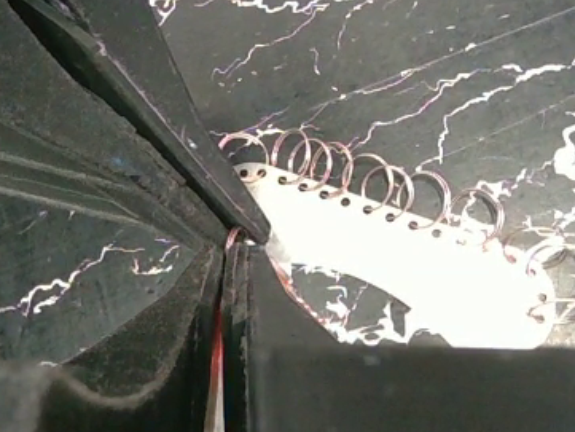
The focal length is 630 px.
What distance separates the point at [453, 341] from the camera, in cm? 25.2 centimeters
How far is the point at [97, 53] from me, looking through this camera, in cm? 12.2 centimeters
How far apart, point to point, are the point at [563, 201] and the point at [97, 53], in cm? 19.9 centimeters
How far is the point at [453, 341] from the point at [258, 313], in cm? 17.3 centimeters
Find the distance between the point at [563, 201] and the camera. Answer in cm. 25.3 centimeters
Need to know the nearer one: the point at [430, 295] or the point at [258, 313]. The point at [258, 313]
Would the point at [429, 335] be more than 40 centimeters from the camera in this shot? No
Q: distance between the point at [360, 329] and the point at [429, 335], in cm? 2.7 centimeters
